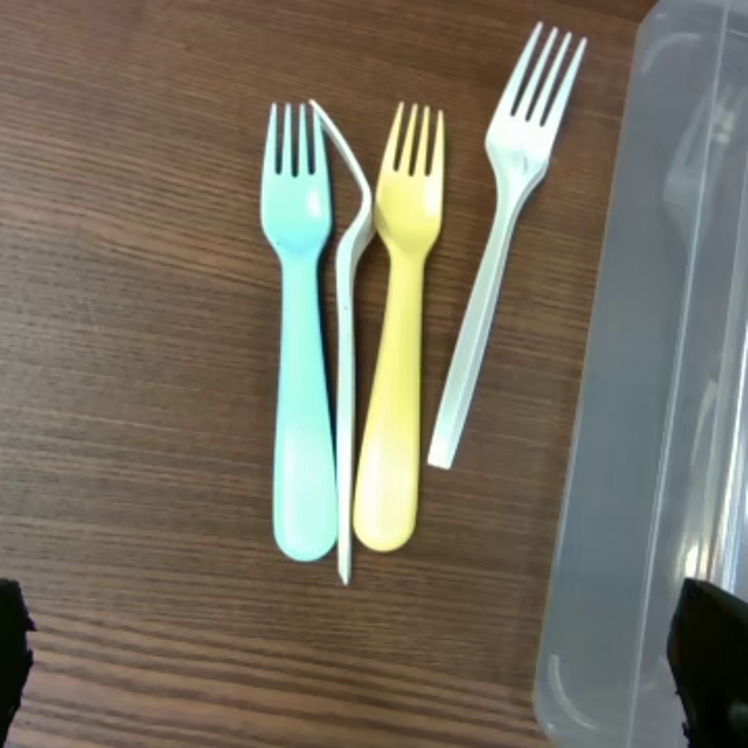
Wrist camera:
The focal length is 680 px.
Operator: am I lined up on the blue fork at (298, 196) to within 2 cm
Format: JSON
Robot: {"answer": false}
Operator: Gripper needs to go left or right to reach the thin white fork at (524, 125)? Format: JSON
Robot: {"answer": "right"}
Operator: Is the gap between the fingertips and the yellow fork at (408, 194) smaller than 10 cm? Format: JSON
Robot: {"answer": false}
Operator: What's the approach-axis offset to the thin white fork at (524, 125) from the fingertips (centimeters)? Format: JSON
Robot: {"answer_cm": 20.6}
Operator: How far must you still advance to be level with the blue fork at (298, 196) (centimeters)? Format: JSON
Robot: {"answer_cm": 17.3}
